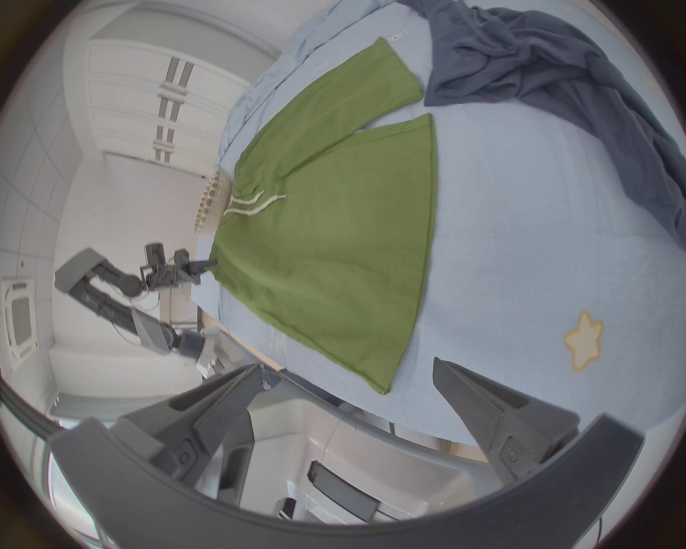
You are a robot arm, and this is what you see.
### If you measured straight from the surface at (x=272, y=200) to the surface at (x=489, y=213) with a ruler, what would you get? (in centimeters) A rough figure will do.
It comes to 33cm.

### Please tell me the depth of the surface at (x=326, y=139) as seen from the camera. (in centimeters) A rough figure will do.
The depth is 22cm.

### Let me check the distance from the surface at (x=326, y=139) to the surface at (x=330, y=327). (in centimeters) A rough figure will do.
Just about 25cm.

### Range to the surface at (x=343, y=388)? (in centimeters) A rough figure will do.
Around 18cm.

